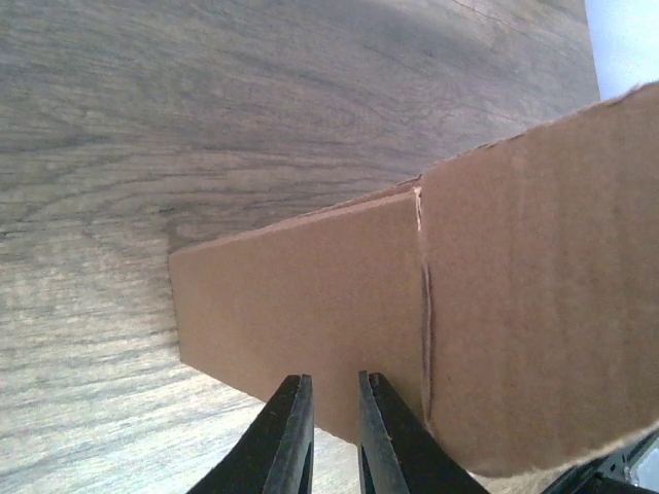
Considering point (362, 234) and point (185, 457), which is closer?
point (362, 234)

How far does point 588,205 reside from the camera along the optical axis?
0.06 m

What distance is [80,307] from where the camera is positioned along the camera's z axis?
19.8cm

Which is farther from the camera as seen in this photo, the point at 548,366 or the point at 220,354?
the point at 220,354

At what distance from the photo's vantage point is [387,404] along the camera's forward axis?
2.89 inches

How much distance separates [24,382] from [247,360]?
0.12 metres

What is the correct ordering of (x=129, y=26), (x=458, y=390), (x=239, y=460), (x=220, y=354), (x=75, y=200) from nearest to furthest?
(x=239, y=460) < (x=458, y=390) < (x=220, y=354) < (x=75, y=200) < (x=129, y=26)

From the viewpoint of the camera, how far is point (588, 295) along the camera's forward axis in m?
0.06

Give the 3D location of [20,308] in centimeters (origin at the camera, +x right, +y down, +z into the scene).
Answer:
(-14.5, 2.7, 18.4)

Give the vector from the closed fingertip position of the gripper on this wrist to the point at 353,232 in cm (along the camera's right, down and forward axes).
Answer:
(0.4, -3.9, 0.1)

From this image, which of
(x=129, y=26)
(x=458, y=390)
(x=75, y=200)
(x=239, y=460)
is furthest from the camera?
(x=129, y=26)

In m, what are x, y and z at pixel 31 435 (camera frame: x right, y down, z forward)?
(-0.137, 0.084, 0.181)

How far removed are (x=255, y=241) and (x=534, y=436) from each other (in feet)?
0.32

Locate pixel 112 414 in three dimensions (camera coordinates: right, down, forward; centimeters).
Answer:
(-11.1, 8.2, 20.0)

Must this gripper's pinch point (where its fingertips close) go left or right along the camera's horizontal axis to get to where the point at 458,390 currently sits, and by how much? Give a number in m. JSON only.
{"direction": "right", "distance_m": 0.024}

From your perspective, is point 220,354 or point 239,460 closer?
point 239,460

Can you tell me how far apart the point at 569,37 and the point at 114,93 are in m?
0.67

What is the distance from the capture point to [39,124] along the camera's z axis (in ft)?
0.65

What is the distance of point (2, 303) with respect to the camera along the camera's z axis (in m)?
0.18

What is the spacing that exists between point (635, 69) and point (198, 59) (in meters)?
0.73

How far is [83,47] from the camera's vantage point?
0.21m

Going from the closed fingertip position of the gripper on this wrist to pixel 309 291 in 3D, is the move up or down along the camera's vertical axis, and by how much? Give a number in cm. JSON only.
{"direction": "up", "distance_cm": 2.3}

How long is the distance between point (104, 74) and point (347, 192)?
0.17 meters

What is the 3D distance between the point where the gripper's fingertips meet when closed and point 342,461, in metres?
0.21

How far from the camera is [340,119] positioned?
31.5 cm

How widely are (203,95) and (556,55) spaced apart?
55.1 centimetres

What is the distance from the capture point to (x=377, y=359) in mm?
92
